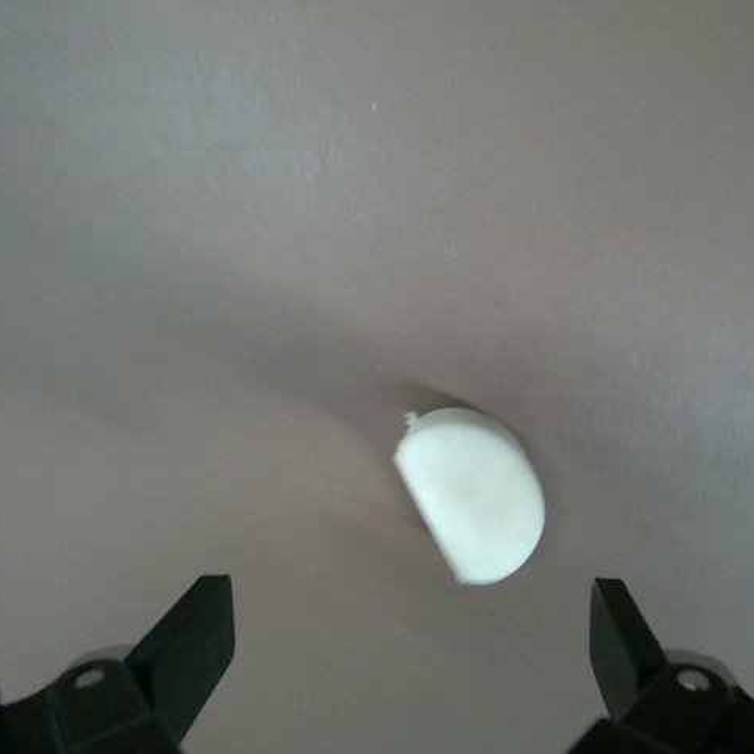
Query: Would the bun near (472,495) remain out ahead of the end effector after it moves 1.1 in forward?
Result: yes
